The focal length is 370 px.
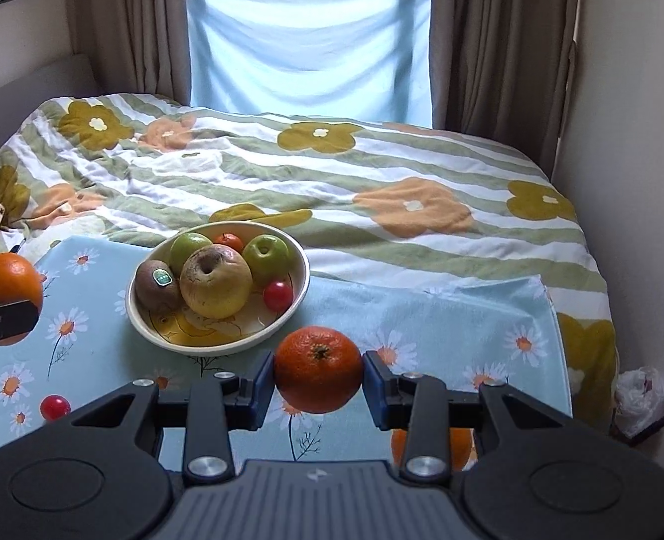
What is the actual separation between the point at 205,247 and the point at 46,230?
2.466ft

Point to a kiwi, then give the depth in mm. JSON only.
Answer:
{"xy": [157, 286], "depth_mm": 346}

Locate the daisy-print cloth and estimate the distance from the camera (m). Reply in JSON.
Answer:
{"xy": [450, 313], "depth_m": 0.381}

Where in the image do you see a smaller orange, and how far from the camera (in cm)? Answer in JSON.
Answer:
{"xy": [318, 378], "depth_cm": 12.4}

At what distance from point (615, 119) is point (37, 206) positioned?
5.631 ft

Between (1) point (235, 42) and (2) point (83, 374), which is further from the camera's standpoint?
(1) point (235, 42)

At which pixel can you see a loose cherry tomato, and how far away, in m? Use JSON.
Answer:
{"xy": [55, 407], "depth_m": 0.251}

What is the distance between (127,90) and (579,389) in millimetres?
1942

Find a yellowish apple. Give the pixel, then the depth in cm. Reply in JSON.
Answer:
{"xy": [216, 288], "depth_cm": 32.2}

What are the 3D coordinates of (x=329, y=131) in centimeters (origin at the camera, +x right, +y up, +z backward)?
(-0.5, 44.5, -114.3)

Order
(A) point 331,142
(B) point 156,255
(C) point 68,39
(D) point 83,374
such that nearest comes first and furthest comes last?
(D) point 83,374
(B) point 156,255
(A) point 331,142
(C) point 68,39

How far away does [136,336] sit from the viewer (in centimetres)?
34.7

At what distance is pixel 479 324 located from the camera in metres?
0.37

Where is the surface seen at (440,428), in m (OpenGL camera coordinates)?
(0.023, -0.033, -0.071)

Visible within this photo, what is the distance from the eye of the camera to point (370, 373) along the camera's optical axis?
0.12 metres

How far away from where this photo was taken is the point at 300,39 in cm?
135.4

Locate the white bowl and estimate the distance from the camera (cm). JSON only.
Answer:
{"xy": [296, 283], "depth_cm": 38.0}

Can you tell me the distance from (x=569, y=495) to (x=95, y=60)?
6.591ft

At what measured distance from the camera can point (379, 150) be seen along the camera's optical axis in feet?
3.50

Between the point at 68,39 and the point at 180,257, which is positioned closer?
the point at 180,257

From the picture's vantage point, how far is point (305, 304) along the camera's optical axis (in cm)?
38.9

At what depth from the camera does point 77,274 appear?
41.7 cm

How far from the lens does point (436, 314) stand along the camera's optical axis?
0.38 meters
